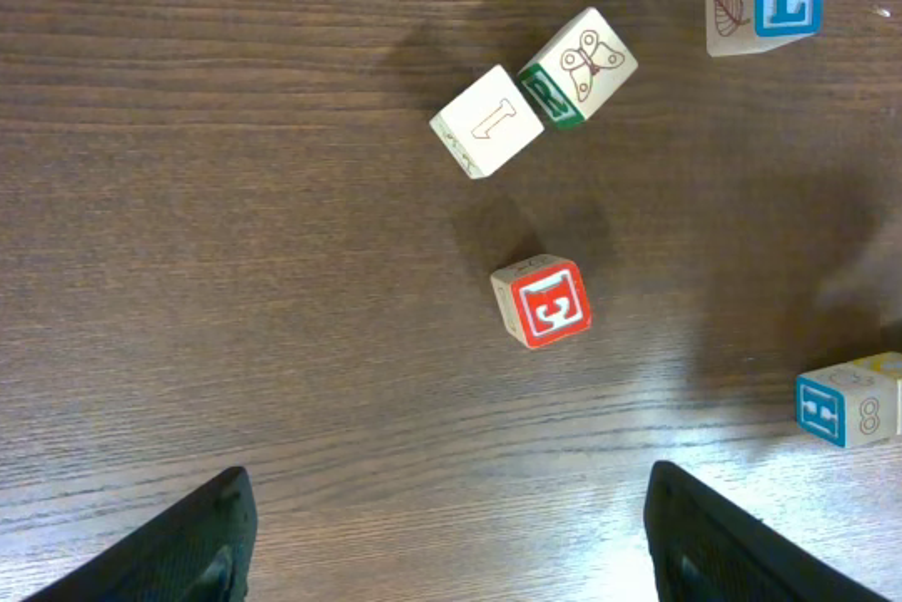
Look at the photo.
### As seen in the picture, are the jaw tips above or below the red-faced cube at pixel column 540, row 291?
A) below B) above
A

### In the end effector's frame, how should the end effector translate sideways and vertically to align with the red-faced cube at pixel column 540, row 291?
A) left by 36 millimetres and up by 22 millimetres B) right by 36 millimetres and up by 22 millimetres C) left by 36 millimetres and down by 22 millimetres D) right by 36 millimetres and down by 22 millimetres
D

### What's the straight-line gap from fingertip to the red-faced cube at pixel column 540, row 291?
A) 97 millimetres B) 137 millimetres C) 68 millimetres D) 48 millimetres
B

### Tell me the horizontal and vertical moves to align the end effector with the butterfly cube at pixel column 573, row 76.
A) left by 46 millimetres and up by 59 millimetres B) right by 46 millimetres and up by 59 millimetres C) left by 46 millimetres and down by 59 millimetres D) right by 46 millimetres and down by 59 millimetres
B

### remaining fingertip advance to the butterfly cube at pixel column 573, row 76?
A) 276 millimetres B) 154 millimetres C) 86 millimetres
B

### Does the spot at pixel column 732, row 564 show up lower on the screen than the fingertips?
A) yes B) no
A

